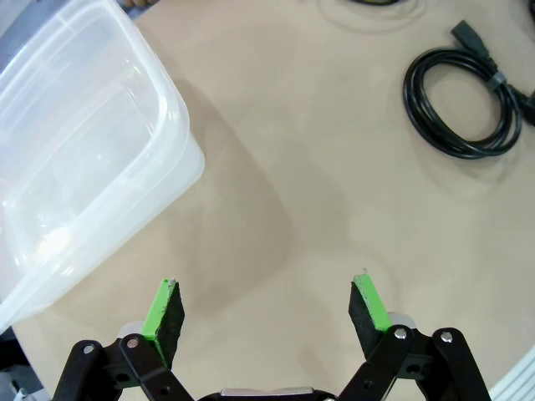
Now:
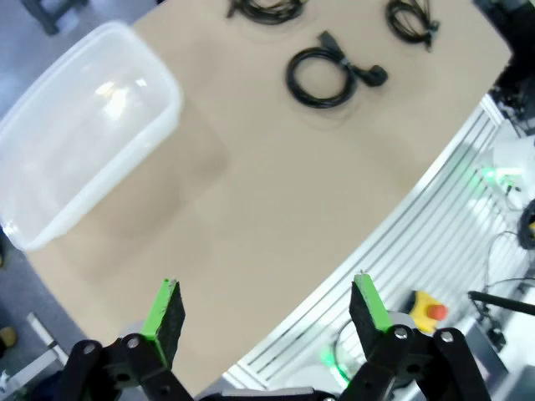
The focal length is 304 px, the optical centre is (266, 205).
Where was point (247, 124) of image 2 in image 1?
[330, 179]
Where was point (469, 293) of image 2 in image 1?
out of view
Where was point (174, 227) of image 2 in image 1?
[184, 347]
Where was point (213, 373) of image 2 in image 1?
out of view
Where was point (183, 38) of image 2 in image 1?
[227, 20]
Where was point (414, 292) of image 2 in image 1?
out of view
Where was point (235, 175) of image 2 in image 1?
[299, 278]
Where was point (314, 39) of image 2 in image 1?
[446, 34]
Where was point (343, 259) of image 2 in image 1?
out of view
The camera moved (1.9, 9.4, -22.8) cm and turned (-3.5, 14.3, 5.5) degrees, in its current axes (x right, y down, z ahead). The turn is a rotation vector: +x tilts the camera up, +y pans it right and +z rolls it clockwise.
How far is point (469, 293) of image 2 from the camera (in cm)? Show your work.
Match in image 1: out of view, so can't triangulate
Depth ≈ 62.9 cm
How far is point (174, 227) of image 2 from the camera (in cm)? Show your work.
Match in image 1: (184, 347)
Lens distortion: too large to triangulate
Depth ≈ 47.1 cm
